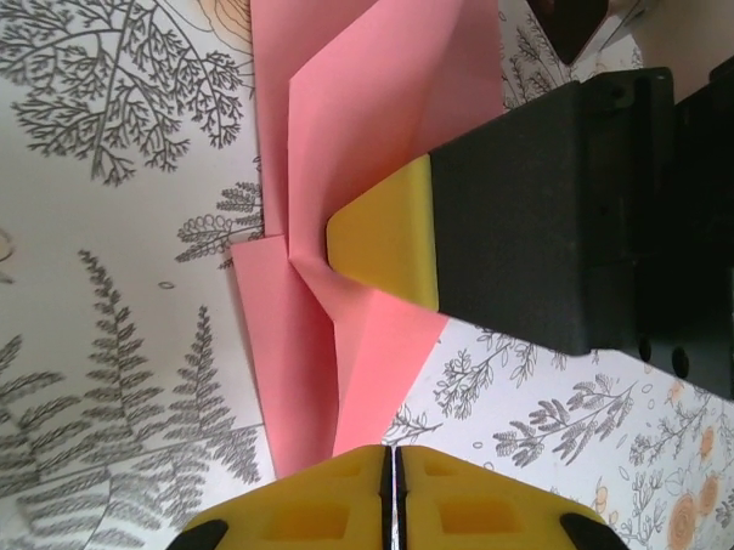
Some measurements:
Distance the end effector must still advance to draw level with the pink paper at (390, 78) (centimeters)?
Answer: 9.0 cm.
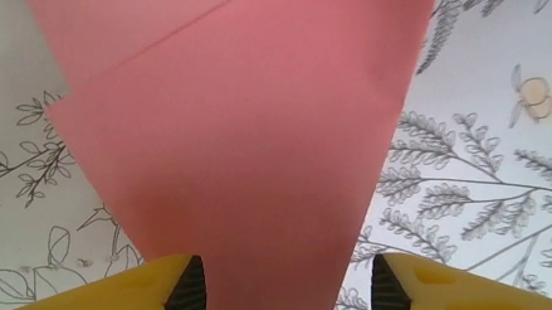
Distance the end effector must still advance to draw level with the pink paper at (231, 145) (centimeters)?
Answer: 4.8 cm.
